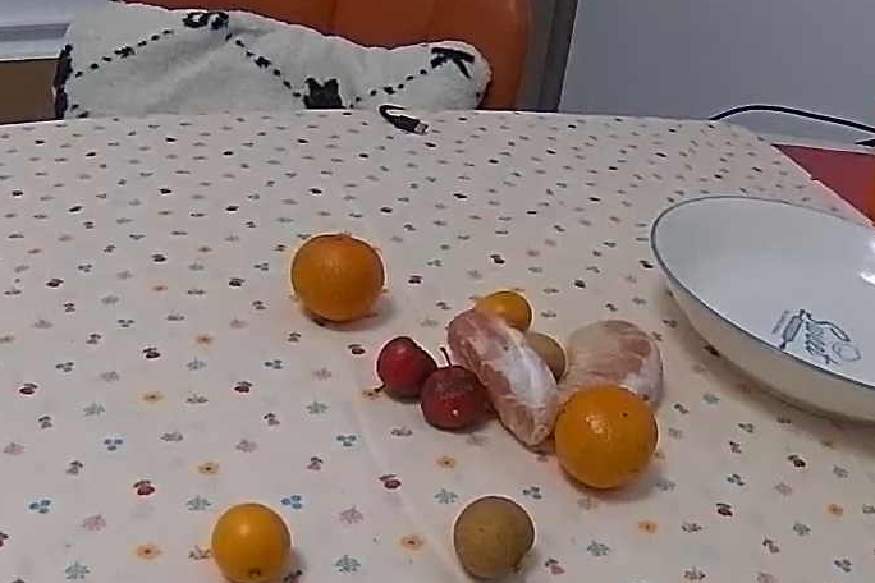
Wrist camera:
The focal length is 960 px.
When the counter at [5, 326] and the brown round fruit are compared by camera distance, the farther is the counter.
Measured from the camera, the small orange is 29 centimeters away.
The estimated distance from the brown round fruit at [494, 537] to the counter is 24 centimeters.
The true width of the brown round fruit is 3 centimeters.
